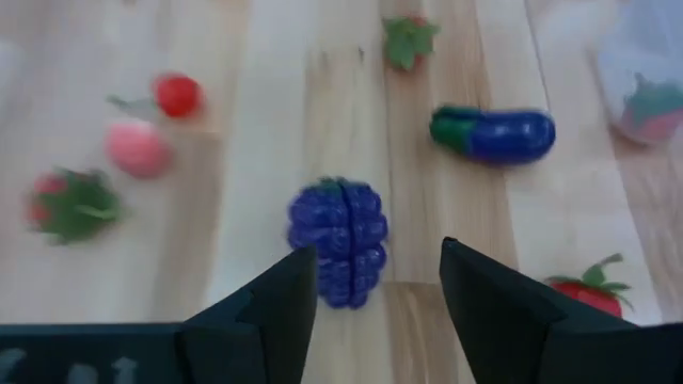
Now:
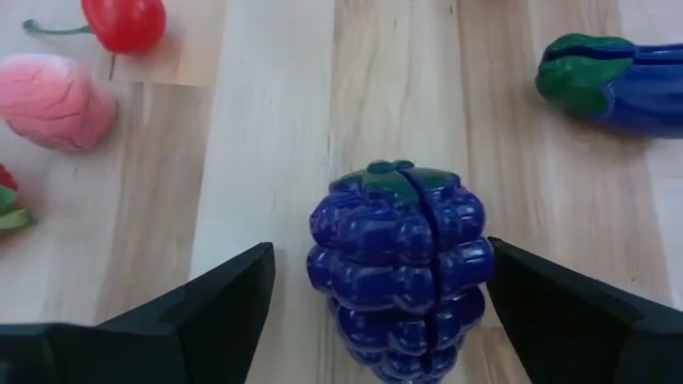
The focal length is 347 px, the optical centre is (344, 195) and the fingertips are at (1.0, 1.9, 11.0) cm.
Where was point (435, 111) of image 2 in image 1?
[369, 148]
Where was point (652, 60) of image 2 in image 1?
[491, 119]
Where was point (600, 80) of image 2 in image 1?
[462, 131]
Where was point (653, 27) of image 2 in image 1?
[510, 95]
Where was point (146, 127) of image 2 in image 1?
[187, 162]
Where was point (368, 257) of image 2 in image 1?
[316, 226]
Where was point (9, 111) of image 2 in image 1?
[113, 151]
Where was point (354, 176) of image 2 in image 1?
[311, 186]
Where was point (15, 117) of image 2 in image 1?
[116, 154]
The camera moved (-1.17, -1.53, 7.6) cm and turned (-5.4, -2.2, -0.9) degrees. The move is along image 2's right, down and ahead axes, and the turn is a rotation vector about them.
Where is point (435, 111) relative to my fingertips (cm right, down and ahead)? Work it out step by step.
In image 1: (369, 148)
Lens distortion: small
Without the rotation = (369, 148) rotated by (5.4, 2.2, 0.9) degrees = (384, 114)
Parallax in x = 384 − 435 = -51 px
Pixels from centre = 384 − 344 = 40 px
Depth = (focal length × move right − pixels from centre × move ahead) / parallax = (347 × (-1.17) − 40 × 7.6) / (-51) = (-405.99 − 304) / (-51) = -709.99 / (-51) = 13.9 cm
Right of the camera = (x − centre x) × depth / focal length = (435 − 344) × 13.9 / 347 = 3.6 cm
Down from the camera = (y − centre y) × depth / focal length = (111 − 195) × 13.9 / 347 = -3.4 cm
From the fingertips = (right, down, depth) − fingertips = (3.6, -3.4, 13.9) − (1.0, 1.9, 11.0) = (2.6, -5.3, 2.9) cm
Would the fingertips close on that exact spot? no
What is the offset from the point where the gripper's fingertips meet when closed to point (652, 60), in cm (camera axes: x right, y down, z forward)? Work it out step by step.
In image 1: (491, 119)
Lens distortion: small
Without the rotation = (491, 119) rotated by (5.4, 2.2, 0.9) degrees = (513, 85)
Parallax in x = 513 − 652 = -139 px
Pixels from centre = 513 − 344 = 169 px
Depth = (focal length × move right − pixels from centre × move ahead) / parallax = (347 × (-1.17) − 169 × 7.6) / (-139) = (-405.99 − 1284.4) / (-139) = -1690.39 / (-139) = 12.2 cm
Right of the camera = (x − centre x) × depth / focal length = (652 − 344) × 12.2 / 347 = 10.8 cm
Down from the camera = (y − centre y) × depth / focal length = (60 − 195) × 12.2 / 347 = -4.7 cm
From the fingertips = (right, down, depth) − fingertips = (10.8, -4.7, 12.2) − (1.0, 1.9, 11.0) = (9.8, -6.6, 1.2) cm
Would the fingertips close on that exact spot? no
